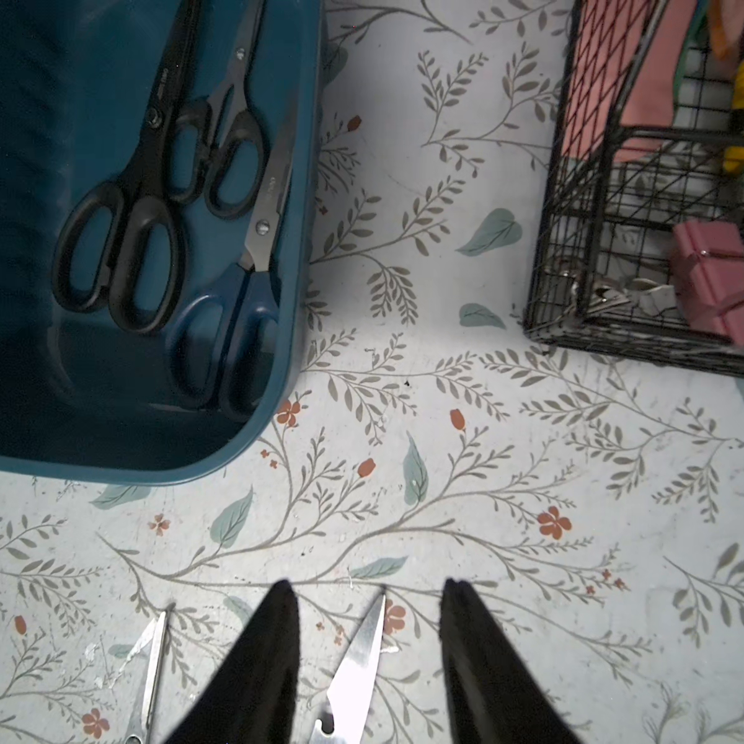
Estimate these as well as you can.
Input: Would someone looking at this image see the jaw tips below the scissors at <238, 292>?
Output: yes
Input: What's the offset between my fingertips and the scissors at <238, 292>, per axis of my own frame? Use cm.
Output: 7.0 centimetres left, 2.5 centimetres up and 13.8 centimetres forward
